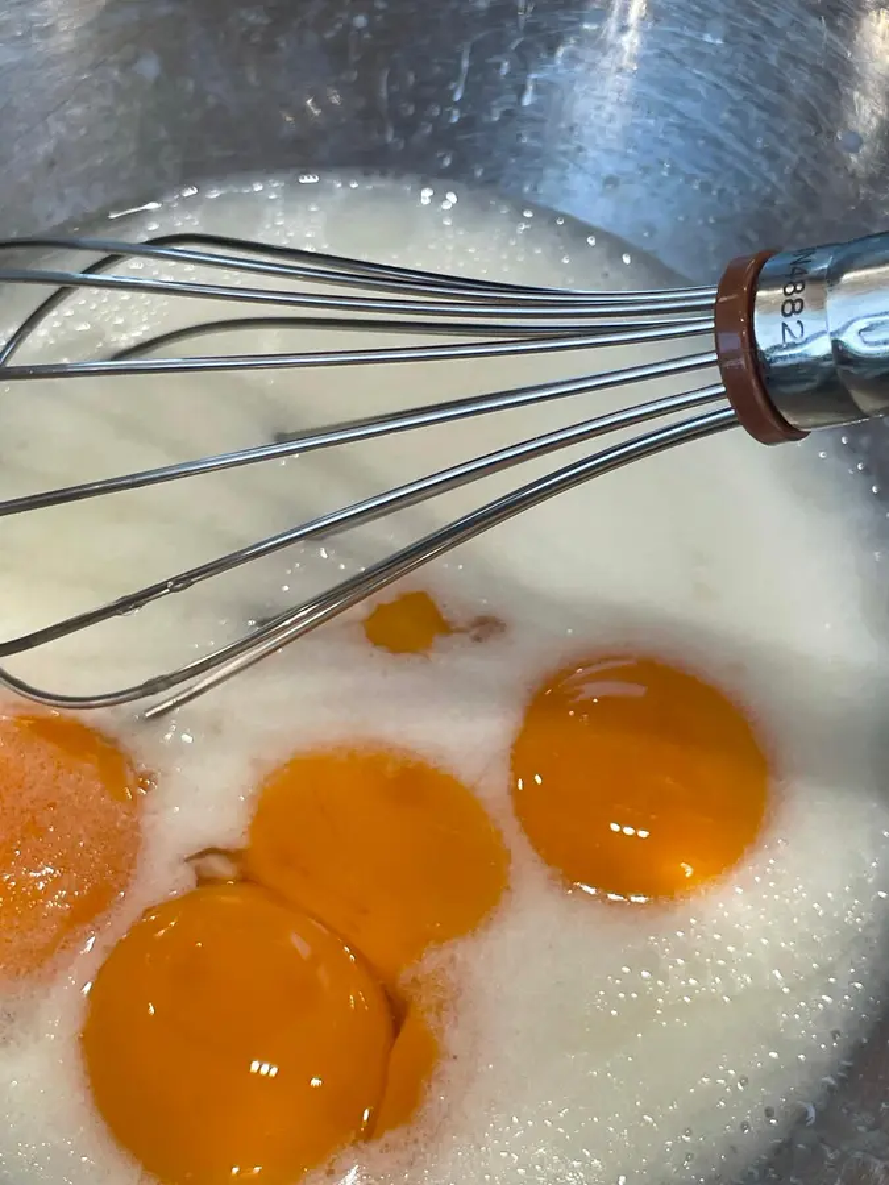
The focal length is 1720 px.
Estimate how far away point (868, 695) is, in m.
0.365
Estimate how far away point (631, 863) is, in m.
0.335
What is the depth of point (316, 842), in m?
0.336
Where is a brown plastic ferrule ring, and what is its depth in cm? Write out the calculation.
Pixel: (746, 353)
Edges: (732, 260), (763, 443)
Size in the image = √((763 - 732)² + (443 - 260)²) = 186 px
Actual size ≈ 2.7 cm
Depth = focal length × actual size / size in the image = 1720 × 2.7 / 186 = 25.0 cm
